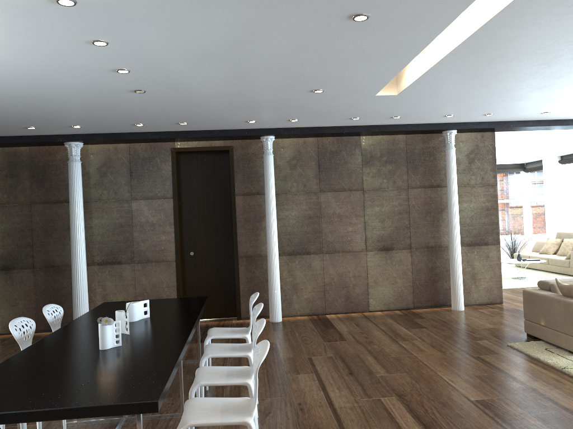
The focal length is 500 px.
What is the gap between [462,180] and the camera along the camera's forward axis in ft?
27.2

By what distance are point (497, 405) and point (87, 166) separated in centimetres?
653

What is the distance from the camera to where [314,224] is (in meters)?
8.07

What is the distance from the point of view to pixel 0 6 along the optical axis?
3.05m

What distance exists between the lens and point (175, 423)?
399 cm

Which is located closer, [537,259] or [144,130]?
[144,130]

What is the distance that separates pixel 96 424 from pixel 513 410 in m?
3.36

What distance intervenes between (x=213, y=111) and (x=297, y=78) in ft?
5.57

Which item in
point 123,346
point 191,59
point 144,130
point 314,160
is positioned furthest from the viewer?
point 314,160

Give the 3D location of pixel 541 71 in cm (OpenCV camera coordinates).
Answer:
(261, -147, 507)

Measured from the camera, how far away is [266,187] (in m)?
7.73

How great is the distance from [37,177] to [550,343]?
24.6 ft

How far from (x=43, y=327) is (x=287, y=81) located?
5568 mm

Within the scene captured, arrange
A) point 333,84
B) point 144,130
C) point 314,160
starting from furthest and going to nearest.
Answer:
point 314,160 → point 144,130 → point 333,84

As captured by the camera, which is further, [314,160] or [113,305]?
[314,160]

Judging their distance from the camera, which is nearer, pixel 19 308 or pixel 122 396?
pixel 122 396

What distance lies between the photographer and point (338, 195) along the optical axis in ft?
26.6

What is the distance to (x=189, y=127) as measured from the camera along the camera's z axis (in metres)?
7.25

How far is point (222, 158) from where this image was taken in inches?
323

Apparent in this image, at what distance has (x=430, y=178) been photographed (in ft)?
27.0

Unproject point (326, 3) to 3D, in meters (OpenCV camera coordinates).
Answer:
(0.26, -1.37, 3.23)

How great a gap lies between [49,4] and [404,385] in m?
4.16

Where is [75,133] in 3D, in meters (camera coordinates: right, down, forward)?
(-3.11, -1.19, 7.33)
